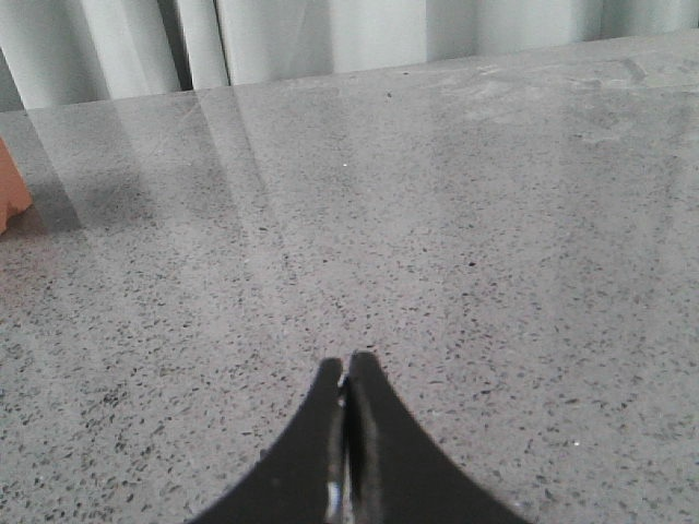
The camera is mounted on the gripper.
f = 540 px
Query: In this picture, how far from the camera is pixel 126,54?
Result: Around 24.2 inches.
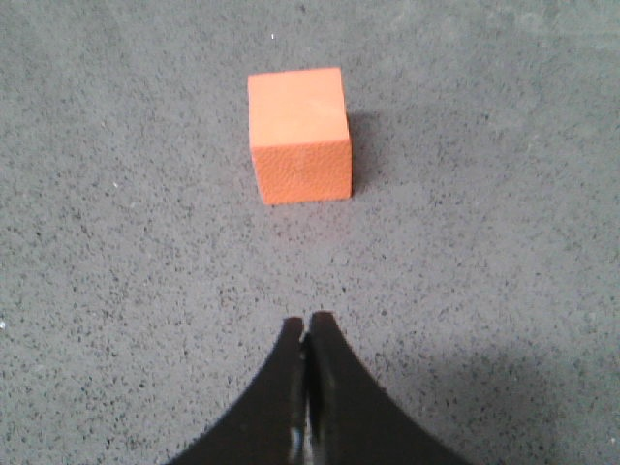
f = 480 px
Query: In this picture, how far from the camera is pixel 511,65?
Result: Around 15.2 inches.
